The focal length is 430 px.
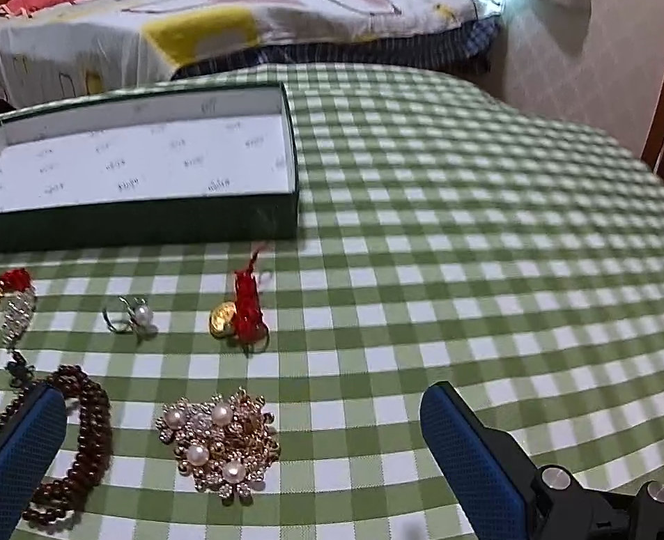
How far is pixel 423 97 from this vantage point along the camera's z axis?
0.476 metres

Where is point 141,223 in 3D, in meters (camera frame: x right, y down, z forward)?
(-0.118, -0.030, 0.248)

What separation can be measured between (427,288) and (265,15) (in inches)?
26.70

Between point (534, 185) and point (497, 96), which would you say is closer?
point (534, 185)

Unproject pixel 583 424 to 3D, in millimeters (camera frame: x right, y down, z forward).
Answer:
(134, 77, 184)

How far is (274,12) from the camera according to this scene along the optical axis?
710 mm

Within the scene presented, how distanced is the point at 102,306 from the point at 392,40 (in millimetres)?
1035

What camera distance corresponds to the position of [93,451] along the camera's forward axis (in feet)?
0.494

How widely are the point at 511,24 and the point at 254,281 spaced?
1734 millimetres

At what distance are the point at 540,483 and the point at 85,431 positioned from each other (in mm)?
172

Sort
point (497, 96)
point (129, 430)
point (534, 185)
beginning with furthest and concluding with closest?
point (497, 96) → point (534, 185) → point (129, 430)

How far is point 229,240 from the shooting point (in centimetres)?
26.9

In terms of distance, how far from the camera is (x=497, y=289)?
25.3cm

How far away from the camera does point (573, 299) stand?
0.250 meters

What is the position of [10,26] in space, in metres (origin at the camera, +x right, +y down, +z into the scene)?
(-1.153, -0.948, 1.083)

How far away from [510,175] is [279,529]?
0.339 metres

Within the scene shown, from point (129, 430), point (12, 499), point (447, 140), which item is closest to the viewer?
point (12, 499)

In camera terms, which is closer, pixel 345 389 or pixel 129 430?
pixel 129 430

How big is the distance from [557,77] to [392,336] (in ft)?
5.552

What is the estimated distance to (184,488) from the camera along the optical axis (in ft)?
0.498

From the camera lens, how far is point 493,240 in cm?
29.0

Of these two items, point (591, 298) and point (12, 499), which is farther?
point (591, 298)

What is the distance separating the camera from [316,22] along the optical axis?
79.5 cm
